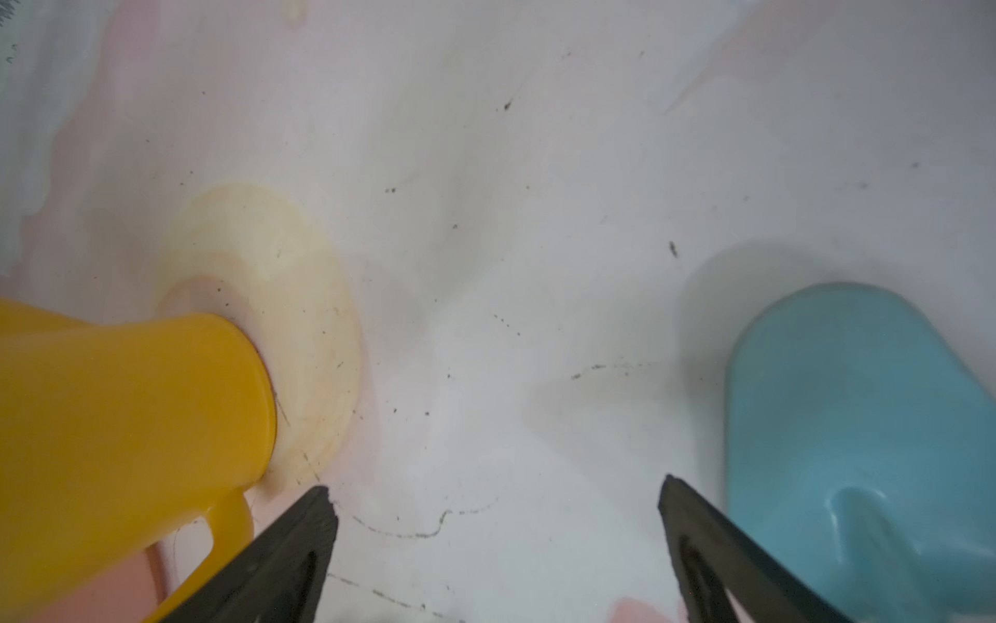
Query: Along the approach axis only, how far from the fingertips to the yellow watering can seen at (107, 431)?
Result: 2.5 cm
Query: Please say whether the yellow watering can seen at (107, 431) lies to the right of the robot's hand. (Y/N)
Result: N
